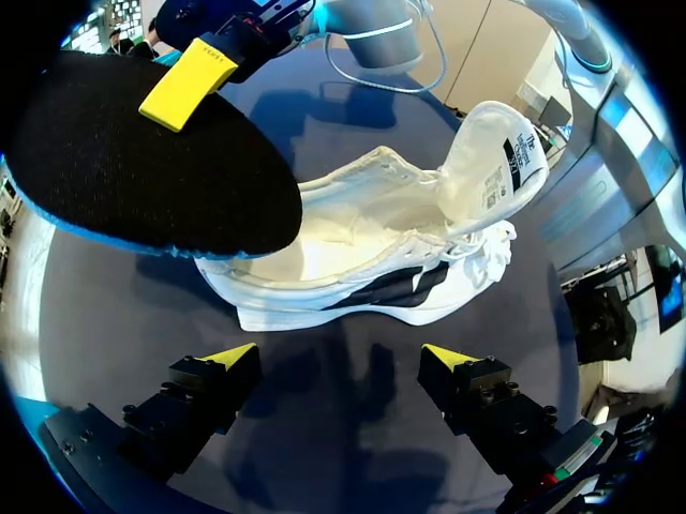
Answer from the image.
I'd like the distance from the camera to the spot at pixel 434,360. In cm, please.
Somewhere near 9.4 cm.
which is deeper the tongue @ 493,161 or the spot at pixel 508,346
I think the spot at pixel 508,346.
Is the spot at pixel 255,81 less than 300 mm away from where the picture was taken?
No.
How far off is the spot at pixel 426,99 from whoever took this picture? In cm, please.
I'd estimate 43.2 cm.
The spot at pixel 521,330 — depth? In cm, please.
The spot at pixel 521,330 sits about 21.3 cm away.
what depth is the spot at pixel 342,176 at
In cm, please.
Around 13.5 cm.
